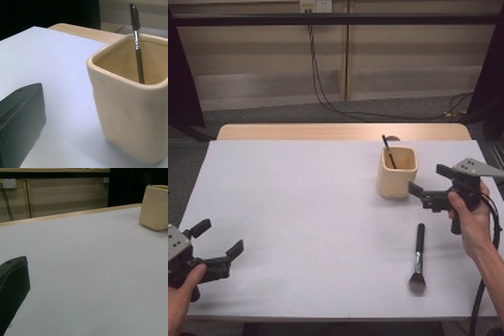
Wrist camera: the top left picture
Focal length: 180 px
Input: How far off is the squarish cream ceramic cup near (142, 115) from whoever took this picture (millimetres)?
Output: 139
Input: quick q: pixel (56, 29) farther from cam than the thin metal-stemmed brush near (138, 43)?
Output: Yes
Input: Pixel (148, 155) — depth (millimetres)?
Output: 171
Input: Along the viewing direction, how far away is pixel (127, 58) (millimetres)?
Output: 206
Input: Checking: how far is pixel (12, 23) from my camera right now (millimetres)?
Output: 934
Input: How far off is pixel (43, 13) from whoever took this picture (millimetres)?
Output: 1043
